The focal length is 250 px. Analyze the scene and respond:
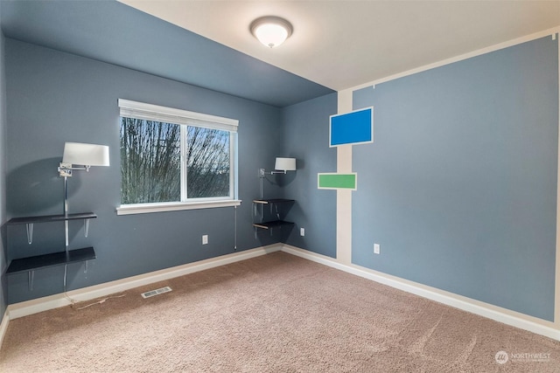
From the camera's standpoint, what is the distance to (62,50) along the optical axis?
92.2 inches

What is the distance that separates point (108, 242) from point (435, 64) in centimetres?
385

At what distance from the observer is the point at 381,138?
2.99 m

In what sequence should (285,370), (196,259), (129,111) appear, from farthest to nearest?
(196,259) > (129,111) > (285,370)

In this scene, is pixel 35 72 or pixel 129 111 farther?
pixel 129 111

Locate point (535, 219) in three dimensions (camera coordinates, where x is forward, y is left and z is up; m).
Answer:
(2.05, -2.08, -0.27)

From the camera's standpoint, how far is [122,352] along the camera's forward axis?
179 centimetres

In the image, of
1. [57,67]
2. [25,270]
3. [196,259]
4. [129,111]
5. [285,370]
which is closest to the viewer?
[285,370]

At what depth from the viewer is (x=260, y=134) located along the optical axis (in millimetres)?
4004

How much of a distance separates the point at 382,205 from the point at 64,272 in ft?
11.2

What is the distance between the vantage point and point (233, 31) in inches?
79.8

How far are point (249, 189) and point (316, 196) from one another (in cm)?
103

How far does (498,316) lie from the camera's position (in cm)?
220

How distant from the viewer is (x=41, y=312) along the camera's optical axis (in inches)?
89.7

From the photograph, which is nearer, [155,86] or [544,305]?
[544,305]

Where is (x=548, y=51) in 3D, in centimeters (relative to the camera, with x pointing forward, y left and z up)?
(197, -210, 106)

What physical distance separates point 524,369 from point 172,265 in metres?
3.30

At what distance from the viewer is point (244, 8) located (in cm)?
174

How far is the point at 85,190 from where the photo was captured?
2514 millimetres

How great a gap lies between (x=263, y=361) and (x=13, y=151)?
2.70 metres

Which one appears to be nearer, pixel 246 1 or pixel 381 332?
pixel 246 1

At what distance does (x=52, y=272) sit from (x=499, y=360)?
147 inches

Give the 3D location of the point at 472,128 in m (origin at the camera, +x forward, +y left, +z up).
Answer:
(2.34, -1.79, 0.54)
